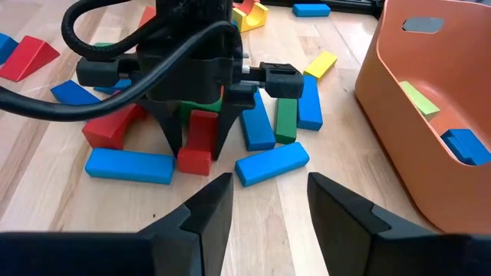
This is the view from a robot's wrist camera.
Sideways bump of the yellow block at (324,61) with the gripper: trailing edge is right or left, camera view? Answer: Left
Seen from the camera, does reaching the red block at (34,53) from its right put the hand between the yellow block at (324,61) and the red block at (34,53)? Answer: Yes
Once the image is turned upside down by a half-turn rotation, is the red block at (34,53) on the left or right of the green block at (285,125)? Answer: Right
